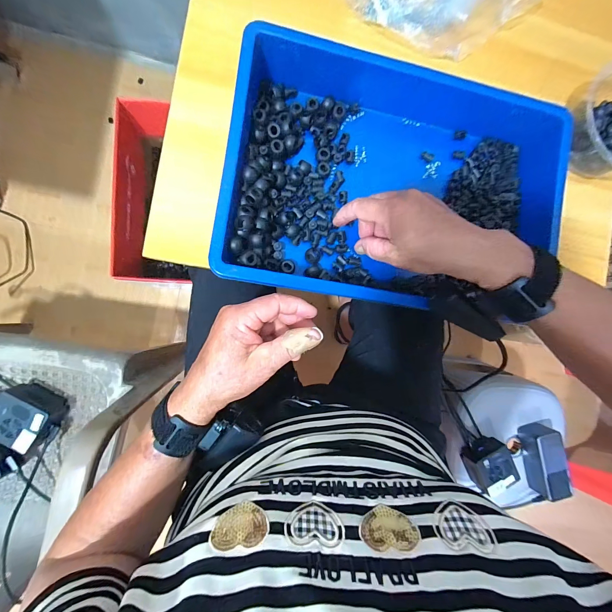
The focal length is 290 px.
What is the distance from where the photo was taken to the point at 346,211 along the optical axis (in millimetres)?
290

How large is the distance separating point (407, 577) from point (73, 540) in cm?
26.7

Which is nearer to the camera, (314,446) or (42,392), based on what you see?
(314,446)

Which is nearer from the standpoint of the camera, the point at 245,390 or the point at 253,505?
the point at 253,505

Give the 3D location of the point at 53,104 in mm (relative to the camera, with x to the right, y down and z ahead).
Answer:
(-718, -572, 812)

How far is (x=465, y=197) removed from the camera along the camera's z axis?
356 mm

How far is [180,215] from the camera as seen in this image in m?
0.34

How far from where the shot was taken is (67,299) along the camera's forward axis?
758 mm

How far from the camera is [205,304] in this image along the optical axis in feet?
1.23

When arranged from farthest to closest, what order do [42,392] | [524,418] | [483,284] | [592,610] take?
1. [524,418]
2. [42,392]
3. [483,284]
4. [592,610]

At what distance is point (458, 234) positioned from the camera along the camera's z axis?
0.24 m

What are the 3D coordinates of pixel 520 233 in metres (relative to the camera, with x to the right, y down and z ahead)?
(0.269, -0.092, 0.358)

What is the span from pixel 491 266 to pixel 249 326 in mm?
200

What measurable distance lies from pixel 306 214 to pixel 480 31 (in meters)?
0.35

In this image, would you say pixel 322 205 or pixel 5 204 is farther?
pixel 5 204

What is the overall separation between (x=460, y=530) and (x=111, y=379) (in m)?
0.51

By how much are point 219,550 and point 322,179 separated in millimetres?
340

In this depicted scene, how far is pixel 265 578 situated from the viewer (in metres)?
0.15

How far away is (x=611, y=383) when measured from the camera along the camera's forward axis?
8.66 inches

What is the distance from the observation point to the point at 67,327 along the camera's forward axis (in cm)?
76.8

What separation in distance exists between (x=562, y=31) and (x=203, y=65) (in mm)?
503

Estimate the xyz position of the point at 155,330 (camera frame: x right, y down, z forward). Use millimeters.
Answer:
(-420, 68, 799)

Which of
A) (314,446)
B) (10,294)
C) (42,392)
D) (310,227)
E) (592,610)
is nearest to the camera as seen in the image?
(592,610)
